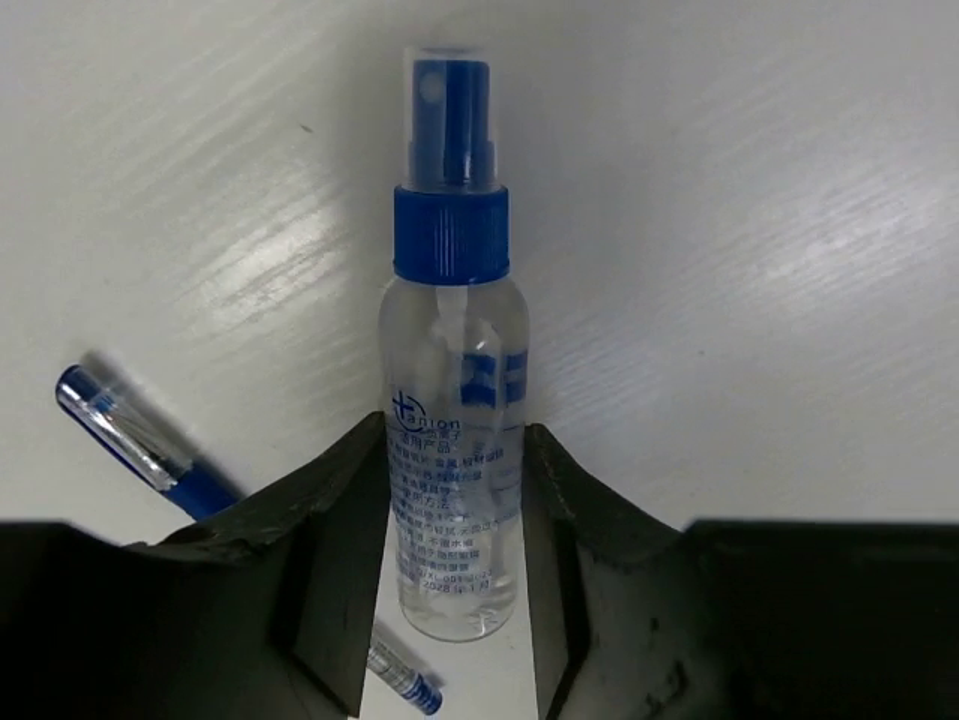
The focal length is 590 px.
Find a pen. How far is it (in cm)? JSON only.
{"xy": [101, 405], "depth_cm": 14.0}
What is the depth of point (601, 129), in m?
0.122
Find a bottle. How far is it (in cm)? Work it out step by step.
Pixel: (454, 321)
Endpoints: (381, 345), (526, 345)
Apparent span = 526 − 381 = 145 px
Real span ≈ 3.1 cm
Distance from the camera = focal length × real span / apparent span = 590 × 3.1 / 145 = 12.6 cm
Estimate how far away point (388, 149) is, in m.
0.122
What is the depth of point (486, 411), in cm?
12.6
